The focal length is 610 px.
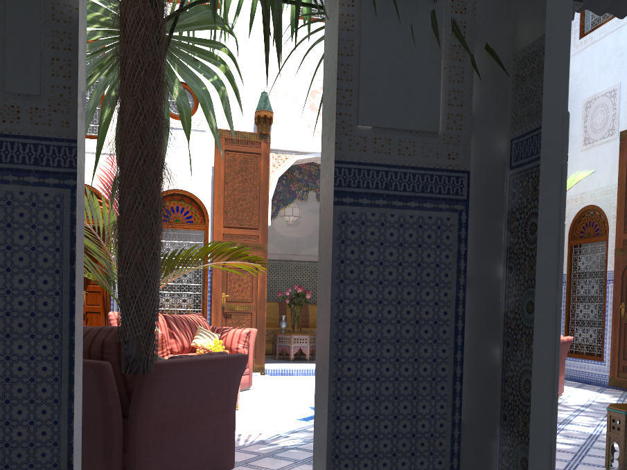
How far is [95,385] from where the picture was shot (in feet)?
7.04

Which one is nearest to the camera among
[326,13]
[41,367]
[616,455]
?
[41,367]

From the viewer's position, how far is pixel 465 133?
6.34ft

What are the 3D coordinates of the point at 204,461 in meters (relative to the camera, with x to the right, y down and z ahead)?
(-0.46, 0.95, 2.45)

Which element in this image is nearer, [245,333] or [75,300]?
[75,300]

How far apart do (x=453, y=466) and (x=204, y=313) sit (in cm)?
467

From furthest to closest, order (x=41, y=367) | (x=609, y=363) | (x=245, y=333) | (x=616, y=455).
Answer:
1. (x=609, y=363)
2. (x=245, y=333)
3. (x=616, y=455)
4. (x=41, y=367)

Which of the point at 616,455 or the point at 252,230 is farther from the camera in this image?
the point at 252,230

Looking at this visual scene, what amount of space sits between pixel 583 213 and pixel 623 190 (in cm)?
78

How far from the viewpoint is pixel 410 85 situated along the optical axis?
190cm

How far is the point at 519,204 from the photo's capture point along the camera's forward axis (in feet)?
6.16

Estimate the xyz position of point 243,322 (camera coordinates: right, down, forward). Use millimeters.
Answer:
(-726, 908, 6220)

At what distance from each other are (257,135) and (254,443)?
390cm

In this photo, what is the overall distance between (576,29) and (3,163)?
7.05 m

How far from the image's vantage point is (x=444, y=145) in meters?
1.91

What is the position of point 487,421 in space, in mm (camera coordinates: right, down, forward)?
(551, 589, 1868)

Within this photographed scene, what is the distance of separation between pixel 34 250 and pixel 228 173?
4777 millimetres

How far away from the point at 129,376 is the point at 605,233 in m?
5.63

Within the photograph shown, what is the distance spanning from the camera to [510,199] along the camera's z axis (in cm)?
193

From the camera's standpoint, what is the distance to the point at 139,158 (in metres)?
2.05

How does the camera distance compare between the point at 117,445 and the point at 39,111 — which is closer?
the point at 39,111

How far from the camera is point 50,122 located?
1.64m

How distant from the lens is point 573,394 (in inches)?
218
